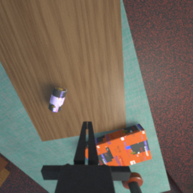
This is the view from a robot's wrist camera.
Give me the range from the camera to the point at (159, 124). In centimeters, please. Roughly 132.4 cm
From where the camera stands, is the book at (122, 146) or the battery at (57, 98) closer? The battery
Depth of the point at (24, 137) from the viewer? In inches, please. Roughly 11.0 in
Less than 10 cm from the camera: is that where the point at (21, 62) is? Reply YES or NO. NO
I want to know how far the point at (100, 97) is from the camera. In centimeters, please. Roughly 25.5 cm
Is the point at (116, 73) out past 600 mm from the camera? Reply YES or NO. NO
